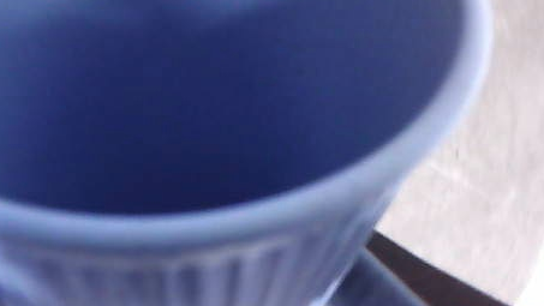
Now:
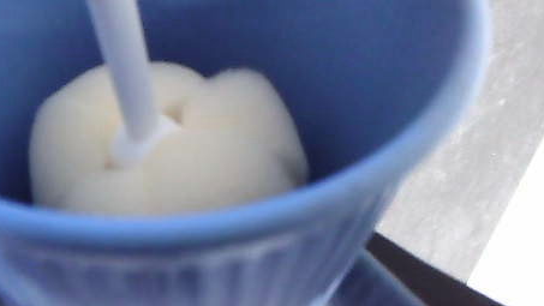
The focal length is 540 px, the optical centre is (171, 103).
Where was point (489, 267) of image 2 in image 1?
out of view
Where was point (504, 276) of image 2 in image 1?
out of view
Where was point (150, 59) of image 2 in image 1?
out of view
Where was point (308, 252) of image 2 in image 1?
on the gripper
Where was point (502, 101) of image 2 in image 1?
out of view
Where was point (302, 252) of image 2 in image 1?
on the gripper
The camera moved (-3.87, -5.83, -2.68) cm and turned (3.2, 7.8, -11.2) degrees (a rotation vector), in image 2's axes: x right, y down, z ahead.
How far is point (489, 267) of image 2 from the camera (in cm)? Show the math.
Match in image 1: out of view, so can't triangulate
Estimated depth ≈ 71.6 cm
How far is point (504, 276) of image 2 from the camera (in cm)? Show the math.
Match in image 1: out of view, so can't triangulate
Estimated depth ≈ 70.3 cm
